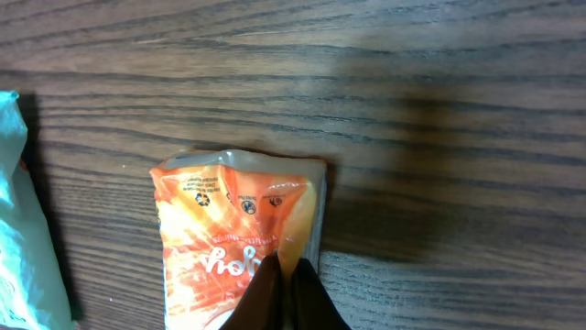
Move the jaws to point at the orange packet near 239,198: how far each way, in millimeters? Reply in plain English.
To aim the arm at the orange packet near 239,198, jog it 15 millimeters left and 24 millimeters up.

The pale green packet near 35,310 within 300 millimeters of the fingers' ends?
Yes.

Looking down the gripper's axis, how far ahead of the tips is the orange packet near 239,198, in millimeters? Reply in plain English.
Projected onto the approach axis, the distance from the fingertips to the orange packet near 239,198 comes to 5 millimeters.

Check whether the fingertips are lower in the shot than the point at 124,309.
No.

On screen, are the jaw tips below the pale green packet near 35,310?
No.

